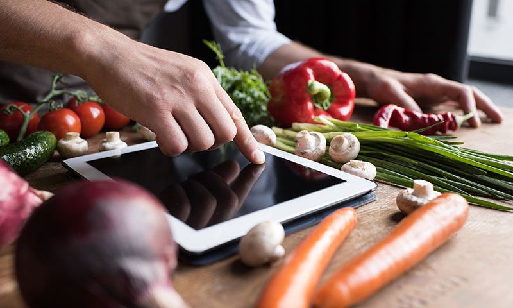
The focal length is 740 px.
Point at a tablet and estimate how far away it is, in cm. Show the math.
Pixel: (224, 187)
Edge pixels: (62, 162), (375, 187)
Size in the image = sqrt((375 - 62)^2 + (187 - 162)^2) = 314 px
Real size ≈ 29.6 cm
Depth = focal length * real size / size in the image = 740 * 29.6 / 314 = 69.8 cm
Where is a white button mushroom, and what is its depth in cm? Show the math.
Pixel: (262, 244)
Edge pixels: (242, 261), (282, 226)
Size in the image = sqrt((282 - 242)^2 + (261 - 226)^2) = 53 px
Real size ≈ 4.1 cm
Depth = focal length * real size / size in the image = 740 * 4.1 / 53 = 57.2 cm
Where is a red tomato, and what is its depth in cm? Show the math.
Pixel: (60, 122)
Edge pixels: (39, 122), (79, 122)
Size in the image = 79 - 39 = 40 px
Real size ≈ 4.9 cm
Depth = focal length * real size / size in the image = 740 * 4.9 / 40 = 90.7 cm
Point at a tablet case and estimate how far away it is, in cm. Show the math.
Pixel: (286, 227)
Edge pixels: (185, 262), (375, 196)
Size in the image = sqrt((375 - 185)^2 + (262 - 196)^2) = 201 px
Real size ≈ 16.3 cm
Depth = focal length * real size / size in the image = 740 * 16.3 / 201 = 60.0 cm
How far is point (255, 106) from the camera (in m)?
1.035
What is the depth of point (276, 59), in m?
1.256
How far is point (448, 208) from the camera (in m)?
0.625
